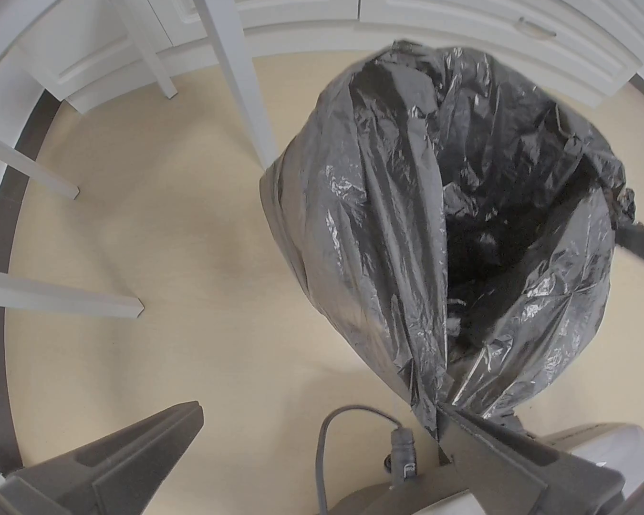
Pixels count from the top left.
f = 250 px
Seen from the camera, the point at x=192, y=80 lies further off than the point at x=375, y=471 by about 20.4 cm.
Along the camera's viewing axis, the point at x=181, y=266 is 36.9 cm out.
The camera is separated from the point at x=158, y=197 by 40.3 cm.
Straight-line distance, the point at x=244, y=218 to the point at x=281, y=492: 44.4 cm.
